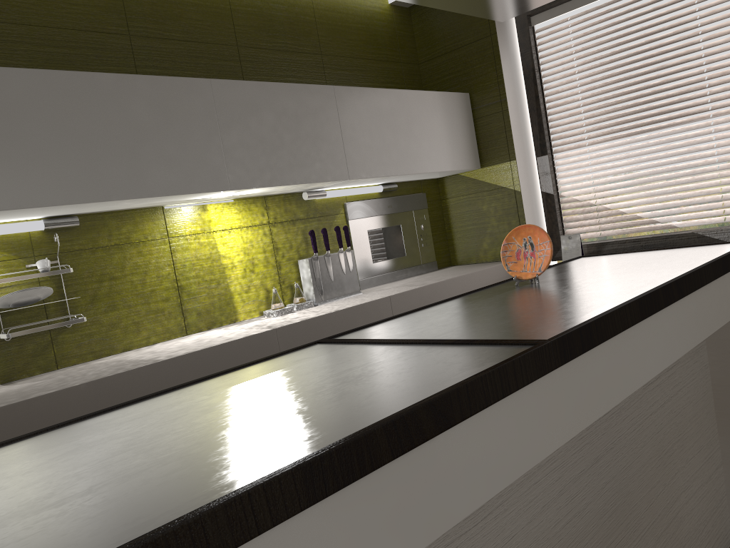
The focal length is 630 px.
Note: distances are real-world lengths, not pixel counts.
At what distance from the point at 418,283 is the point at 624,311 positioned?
5.96ft

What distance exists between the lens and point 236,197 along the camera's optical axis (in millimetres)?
2782

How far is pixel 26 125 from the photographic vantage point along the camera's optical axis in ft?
6.39

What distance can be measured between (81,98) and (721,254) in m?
2.11

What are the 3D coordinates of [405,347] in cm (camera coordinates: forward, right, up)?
(136, 9, -16)

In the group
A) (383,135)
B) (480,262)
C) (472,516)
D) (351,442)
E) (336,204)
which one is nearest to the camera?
(351,442)

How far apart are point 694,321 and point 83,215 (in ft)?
6.85

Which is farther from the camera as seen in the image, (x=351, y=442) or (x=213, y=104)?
(x=213, y=104)

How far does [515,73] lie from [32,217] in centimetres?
258

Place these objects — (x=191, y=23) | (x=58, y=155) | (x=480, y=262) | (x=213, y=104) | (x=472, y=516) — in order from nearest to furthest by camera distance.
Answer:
1. (x=472, y=516)
2. (x=58, y=155)
3. (x=213, y=104)
4. (x=191, y=23)
5. (x=480, y=262)

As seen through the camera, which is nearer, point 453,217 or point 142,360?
point 142,360

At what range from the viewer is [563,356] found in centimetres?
119

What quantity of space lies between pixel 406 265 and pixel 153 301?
153 centimetres

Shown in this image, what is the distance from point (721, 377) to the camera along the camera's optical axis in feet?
7.62

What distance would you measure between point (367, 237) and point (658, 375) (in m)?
1.75

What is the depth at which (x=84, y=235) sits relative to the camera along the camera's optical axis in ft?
7.79

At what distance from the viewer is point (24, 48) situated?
2273mm

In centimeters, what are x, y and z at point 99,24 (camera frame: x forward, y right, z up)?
(247, -104, 97)

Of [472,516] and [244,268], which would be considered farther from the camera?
[244,268]

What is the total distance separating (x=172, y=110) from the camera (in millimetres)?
2299

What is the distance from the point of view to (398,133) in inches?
124

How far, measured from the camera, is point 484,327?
4.71 feet

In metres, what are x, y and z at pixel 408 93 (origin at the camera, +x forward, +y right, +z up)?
(3.23, 0.22, 0.92)
